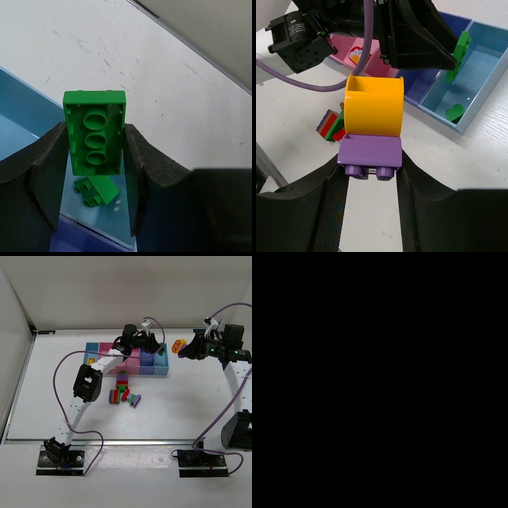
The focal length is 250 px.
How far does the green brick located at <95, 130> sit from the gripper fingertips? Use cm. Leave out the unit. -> 1.1
